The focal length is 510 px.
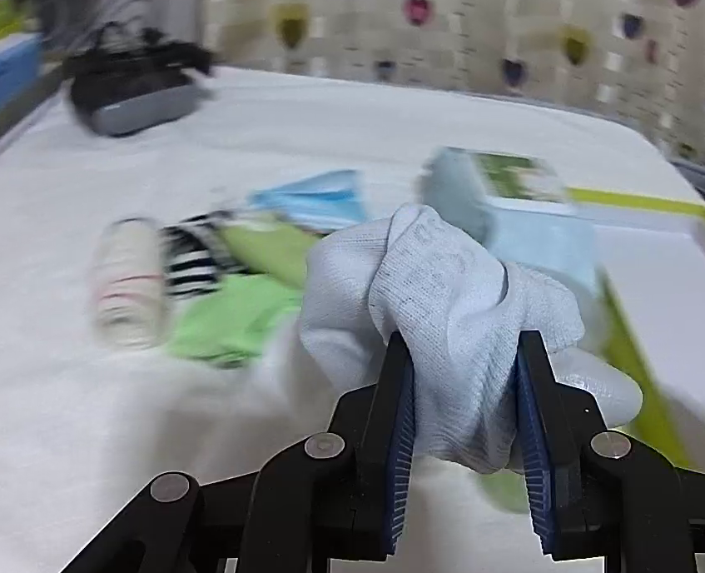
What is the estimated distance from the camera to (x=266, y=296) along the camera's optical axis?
269 millimetres

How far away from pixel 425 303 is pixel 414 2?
73.3cm

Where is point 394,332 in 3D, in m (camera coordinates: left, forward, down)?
(-0.009, 0.114, 0.010)

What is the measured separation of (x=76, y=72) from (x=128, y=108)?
0.071m

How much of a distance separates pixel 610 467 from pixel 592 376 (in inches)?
2.52

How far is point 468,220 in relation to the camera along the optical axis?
30.9 centimetres

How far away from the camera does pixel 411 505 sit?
0.225 metres

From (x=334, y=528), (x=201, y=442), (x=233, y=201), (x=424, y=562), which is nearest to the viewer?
(x=334, y=528)

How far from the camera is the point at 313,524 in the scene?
0.230 ft

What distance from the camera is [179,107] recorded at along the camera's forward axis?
0.496 meters

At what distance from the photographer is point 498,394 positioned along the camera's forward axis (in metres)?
0.108

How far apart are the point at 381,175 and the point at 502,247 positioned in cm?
18.8

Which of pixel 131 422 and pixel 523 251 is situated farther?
pixel 523 251

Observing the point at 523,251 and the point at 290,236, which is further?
the point at 290,236

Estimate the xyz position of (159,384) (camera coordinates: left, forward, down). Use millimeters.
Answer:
(107, 266, 55)

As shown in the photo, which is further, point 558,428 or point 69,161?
point 69,161

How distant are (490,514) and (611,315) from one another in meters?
0.147

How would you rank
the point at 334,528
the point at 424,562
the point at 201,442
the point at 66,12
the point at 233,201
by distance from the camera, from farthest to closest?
the point at 66,12
the point at 233,201
the point at 201,442
the point at 424,562
the point at 334,528

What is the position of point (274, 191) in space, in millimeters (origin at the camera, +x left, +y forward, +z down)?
(56, 356, -65)

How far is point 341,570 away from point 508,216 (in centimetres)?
21.3

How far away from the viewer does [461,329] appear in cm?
11.0

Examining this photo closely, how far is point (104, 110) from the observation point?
0.435 meters

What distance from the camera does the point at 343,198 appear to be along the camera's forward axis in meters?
0.373
